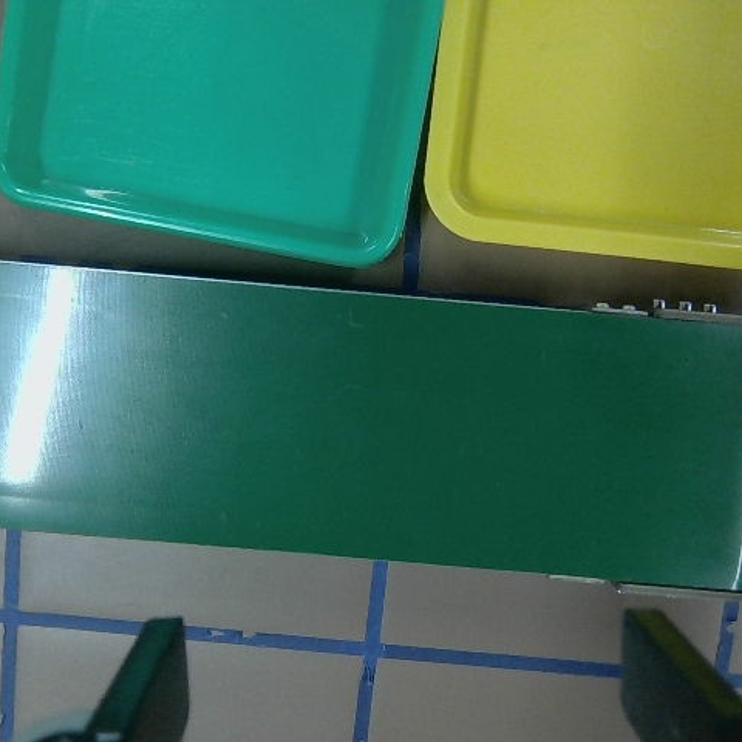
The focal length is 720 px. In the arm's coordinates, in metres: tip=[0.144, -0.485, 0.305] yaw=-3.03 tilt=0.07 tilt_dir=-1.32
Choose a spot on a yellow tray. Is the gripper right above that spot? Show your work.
Yellow tray: at (657, 130)
Spot straight below the gripper: (373, 455)
Gap right in the picture ≈ 0.179 m
Gap up in the picture ≈ 0.189 m
Picture right, in the arm's axes = (cos(yaw), sin(yaw)) = (cos(-3.03), sin(-3.03)) = (-0.994, -0.111)
Picture up, in the arm's axes = (-sin(yaw), cos(yaw)) = (0.111, -0.994)
Move = gap right × picture right + gap up × picture up = 0.179 × (-0.994, -0.111) + 0.189 × (0.111, -0.994) = (-0.157, -0.208) m
Target = tip + move = (0.144, -0.485) + (-0.157, -0.208) = (-0.013, -0.693) m
Length of the move = √((-0.157)² + (-0.208)²) = 0.261 m
Lined up (within 0.02 m)? 0.261 ≥ 0.02, so no
